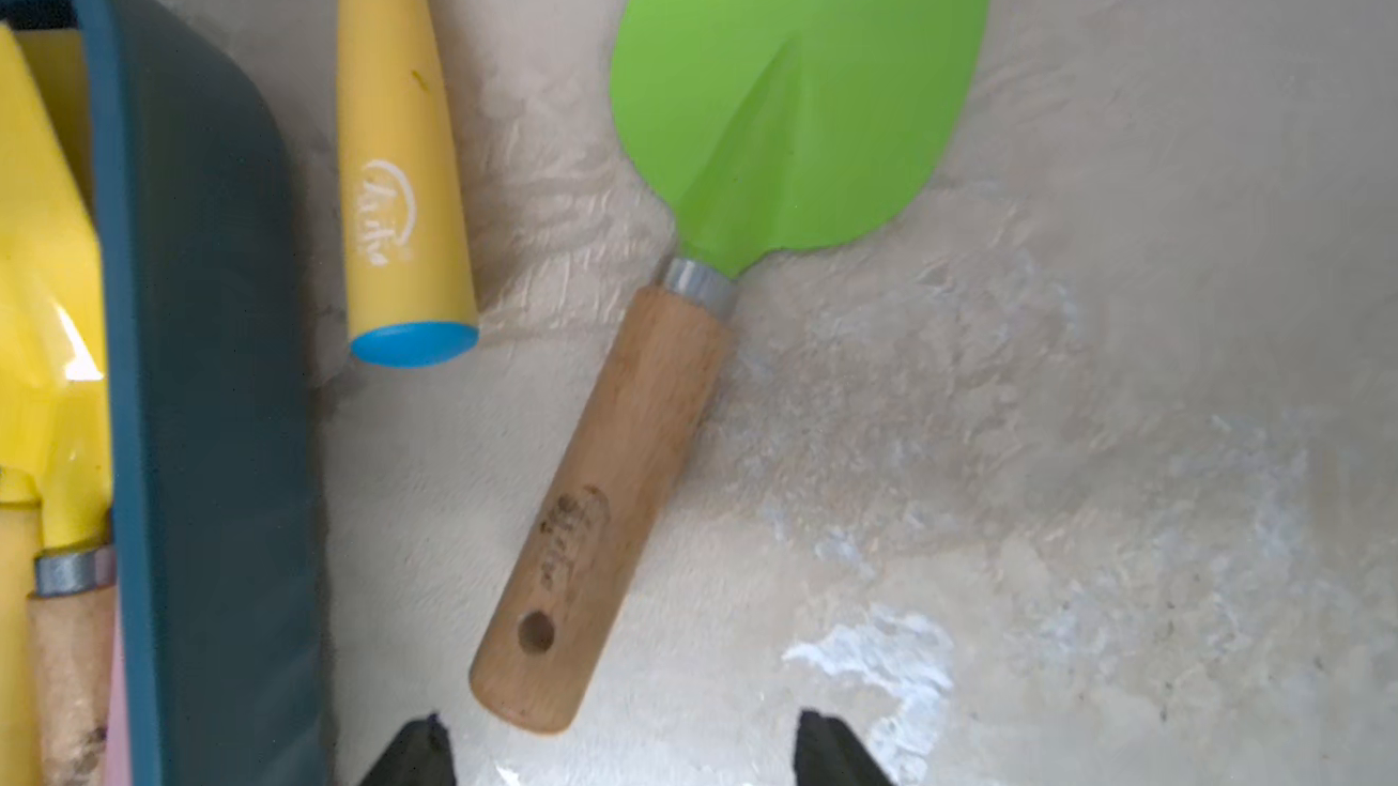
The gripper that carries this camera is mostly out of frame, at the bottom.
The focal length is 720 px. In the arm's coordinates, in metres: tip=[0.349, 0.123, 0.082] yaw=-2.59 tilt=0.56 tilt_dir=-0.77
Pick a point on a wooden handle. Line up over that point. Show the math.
Wooden handle: pixel (605, 499)
Where the gripper would land: (668, 621)
Offset right in the picture ≈ -0.010 m
Offset up in the picture ≈ 0.028 m
Picture right, in the arm's axes = (cos(yaw), sin(yaw)) = (cos(-2.59), sin(-2.59)) = (-0.852, -0.524)
Picture up, in the arm's axes = (-sin(yaw), cos(yaw)) = (0.524, -0.852)
Move = offset right × picture right + offset up × picture up = -0.010 × (-0.852, -0.524) + 0.028 × (0.524, -0.852) = (0.023, -0.019) m
New position = tip + move = (0.349, 0.123) + (0.023, -0.019) = (0.372, 0.104) m
Distance to move = √(0.023² + (-0.019)²) = 0.030 m
Lined up before the move (within 0.02 m)? 0.030 ≥ 0.02, so no
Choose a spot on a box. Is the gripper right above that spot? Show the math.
Box: pixel (226, 278)
Where the gripper would land: (668, 621)
Offset right in the picture ≈ -0.082 m
Offset up in the picture ≈ 0.067 m
Picture right, in the arm's axes = (cos(yaw), sin(yaw)) = (cos(-2.59), sin(-2.59)) = (-0.852, -0.524)
Picture up, in the arm's axes = (-sin(yaw), cos(yaw)) = (0.524, -0.852)
Move = offset right × picture right + offset up × picture up = -0.082 × (-0.852, -0.524) + 0.067 × (0.524, -0.852) = (0.105, -0.014) m
New position = tip + move = (0.349, 0.123) + (0.105, -0.014) = (0.454, 0.109) m
Distance to move = √(0.105² + (-0.014)²) = 0.106 m
Lined up (within 0.02 m)? 0.106 ≥ 0.02, so no
